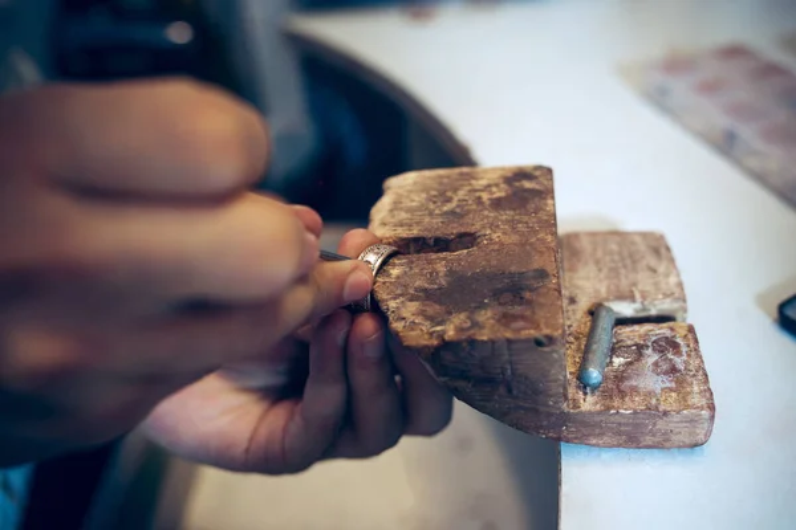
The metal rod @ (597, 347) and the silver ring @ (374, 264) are 75 millimeters apart.
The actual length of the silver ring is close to 23 millimeters.
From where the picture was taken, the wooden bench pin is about 278 millimeters away.
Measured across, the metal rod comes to 7 millimeters.
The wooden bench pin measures 66 millimeters across.
